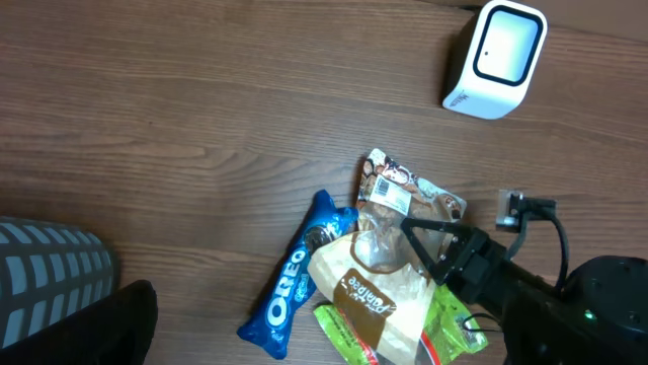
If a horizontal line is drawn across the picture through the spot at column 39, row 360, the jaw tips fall above it.
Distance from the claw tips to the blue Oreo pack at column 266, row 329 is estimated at 11.9 inches.
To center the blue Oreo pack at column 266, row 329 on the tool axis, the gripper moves 2.5 inches to the left and 9.1 inches down.
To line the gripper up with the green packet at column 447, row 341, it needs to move 5.9 inches to the right.
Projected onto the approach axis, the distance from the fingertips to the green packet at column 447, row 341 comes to 8.1 inches.
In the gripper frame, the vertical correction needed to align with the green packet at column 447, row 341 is 11.0 inches down.
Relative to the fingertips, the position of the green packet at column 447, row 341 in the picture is lower.
